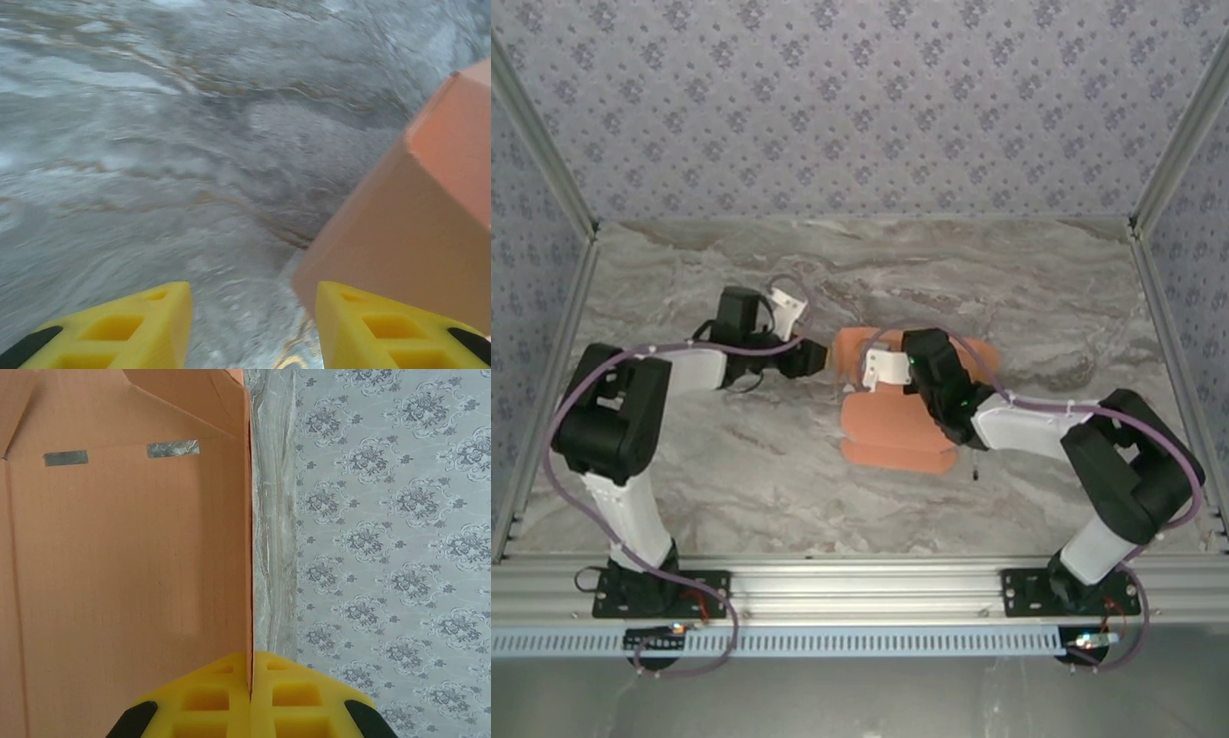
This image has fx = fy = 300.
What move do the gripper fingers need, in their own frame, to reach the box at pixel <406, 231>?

Right: 4.4 centimetres, up: 2.3 centimetres, forward: 0.4 centimetres.

